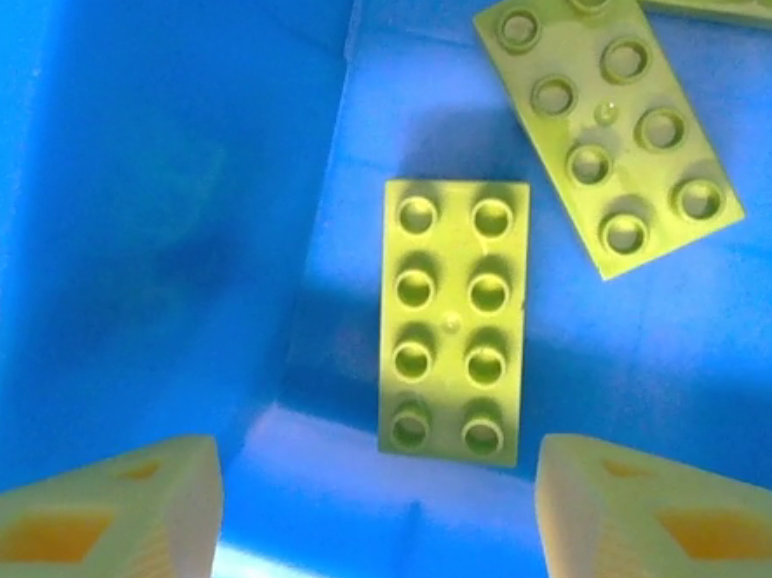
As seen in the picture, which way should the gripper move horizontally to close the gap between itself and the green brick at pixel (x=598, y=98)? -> Right.
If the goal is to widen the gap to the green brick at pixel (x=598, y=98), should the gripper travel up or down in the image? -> Down.
